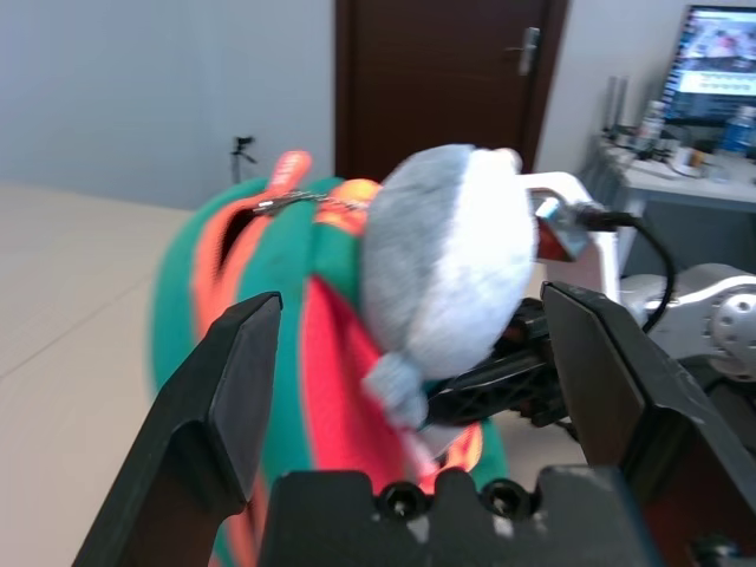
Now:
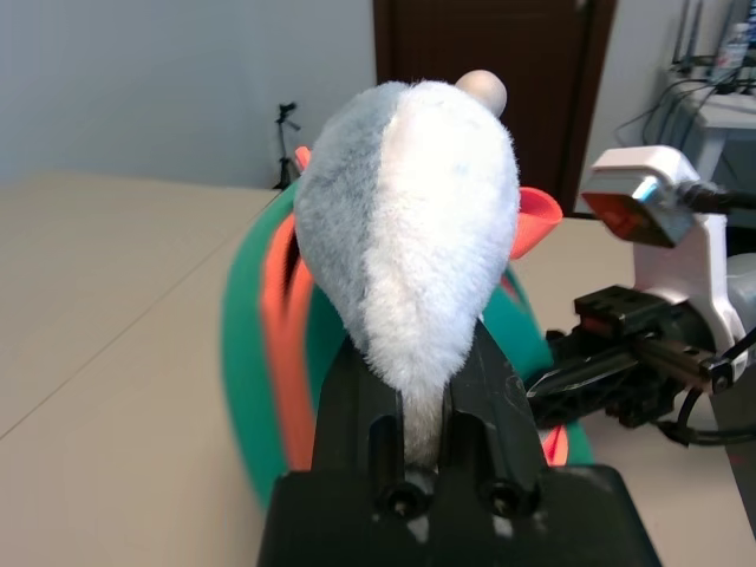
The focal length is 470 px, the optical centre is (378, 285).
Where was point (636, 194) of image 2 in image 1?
[539, 212]
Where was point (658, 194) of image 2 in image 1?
[559, 213]
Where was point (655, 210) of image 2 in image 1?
[556, 227]
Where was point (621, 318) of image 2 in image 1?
[528, 323]
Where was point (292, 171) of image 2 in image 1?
hidden
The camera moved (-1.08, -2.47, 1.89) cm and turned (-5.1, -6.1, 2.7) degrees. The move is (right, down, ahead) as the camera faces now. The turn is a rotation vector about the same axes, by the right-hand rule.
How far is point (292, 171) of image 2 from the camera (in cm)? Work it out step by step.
In image 1: hidden, so can't triangulate
Depth ≈ 268.2 cm
